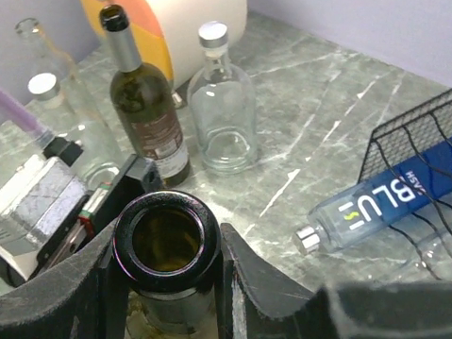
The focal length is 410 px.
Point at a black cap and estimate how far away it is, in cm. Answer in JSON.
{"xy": [114, 22], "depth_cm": 41.1}
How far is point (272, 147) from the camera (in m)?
0.648
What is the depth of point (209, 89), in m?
0.529
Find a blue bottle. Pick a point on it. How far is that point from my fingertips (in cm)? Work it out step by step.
Where the fingertips would meet: at (174, 230), depth ≈ 14.9 cm
Blue bottle: at (367, 208), depth ≈ 48.4 cm
Ahead = object depth − fingertip depth = 48.4 − 14.9 = 33.5 cm
Right of the fingertips ≈ 21.6 cm
Down from the fingertips ≈ 1.7 cm
Straight-line distance = √(ahead² + right² + down²) = √(33.5² + 21.6² + 1.7²) = 39.9 cm
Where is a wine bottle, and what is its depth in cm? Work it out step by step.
Position in the image: (142, 100)
Edge pixels: (115, 106), (168, 84)
Size in the image = √((168 − 115)² + (106 − 84)²) = 57 px
Actual size ≈ 7.0 cm
Distance = focal length × actual size ÷ size in the image = 410 × 7.0 ÷ 57 = 50.4 cm
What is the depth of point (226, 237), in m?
0.121
